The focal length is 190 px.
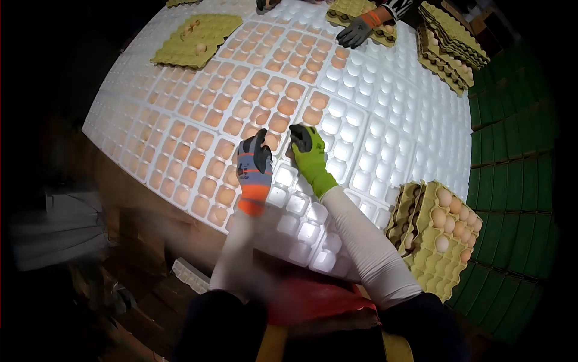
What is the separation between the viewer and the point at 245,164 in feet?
1.215

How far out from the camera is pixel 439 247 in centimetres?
29.5

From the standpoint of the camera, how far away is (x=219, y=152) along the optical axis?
51.5 centimetres

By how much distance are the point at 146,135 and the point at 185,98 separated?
0.599 feet

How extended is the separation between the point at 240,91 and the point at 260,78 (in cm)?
9.1

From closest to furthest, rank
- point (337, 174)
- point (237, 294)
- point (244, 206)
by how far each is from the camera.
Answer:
point (237, 294) → point (244, 206) → point (337, 174)

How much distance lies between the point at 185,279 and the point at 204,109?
3.191 ft

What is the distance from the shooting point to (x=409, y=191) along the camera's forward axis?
40.9 centimetres

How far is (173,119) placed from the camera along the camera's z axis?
479mm

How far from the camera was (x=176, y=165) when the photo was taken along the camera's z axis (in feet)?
1.620

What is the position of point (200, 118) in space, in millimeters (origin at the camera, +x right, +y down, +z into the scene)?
(-257, -190, 500)

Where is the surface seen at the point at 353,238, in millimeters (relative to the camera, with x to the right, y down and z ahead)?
(128, 106, 315)

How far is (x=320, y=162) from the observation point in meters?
0.396

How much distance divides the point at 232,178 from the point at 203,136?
16.2 cm

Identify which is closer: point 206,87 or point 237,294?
point 237,294

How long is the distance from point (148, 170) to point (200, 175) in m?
0.202

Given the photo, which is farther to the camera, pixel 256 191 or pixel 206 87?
pixel 206 87

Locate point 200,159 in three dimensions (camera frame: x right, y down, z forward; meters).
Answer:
(-0.252, -0.064, 0.509)

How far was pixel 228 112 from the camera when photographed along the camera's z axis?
486 millimetres

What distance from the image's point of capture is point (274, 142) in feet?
1.653

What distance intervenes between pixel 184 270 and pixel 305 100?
1099 millimetres

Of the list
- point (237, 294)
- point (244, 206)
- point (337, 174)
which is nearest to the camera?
point (237, 294)

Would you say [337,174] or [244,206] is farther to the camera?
[337,174]
